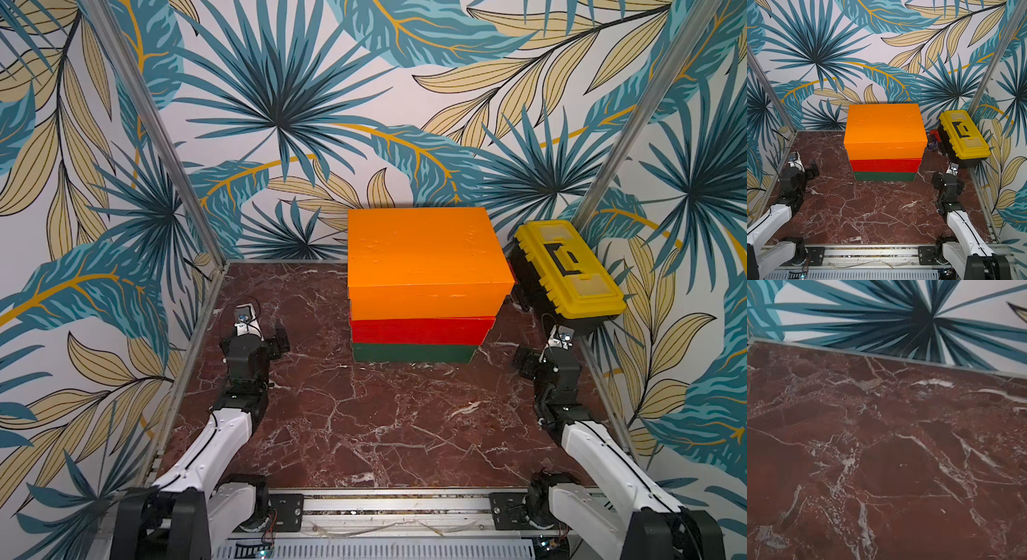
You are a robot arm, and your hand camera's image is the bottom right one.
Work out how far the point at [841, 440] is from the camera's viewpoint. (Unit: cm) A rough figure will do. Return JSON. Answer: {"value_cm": 36}
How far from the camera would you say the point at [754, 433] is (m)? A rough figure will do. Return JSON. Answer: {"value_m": 0.35}
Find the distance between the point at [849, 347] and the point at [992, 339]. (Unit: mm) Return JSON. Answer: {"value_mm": 212}
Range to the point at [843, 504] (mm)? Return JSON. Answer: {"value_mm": 305}
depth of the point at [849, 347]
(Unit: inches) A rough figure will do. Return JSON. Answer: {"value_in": 20}
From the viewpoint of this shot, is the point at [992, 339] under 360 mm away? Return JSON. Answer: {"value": false}
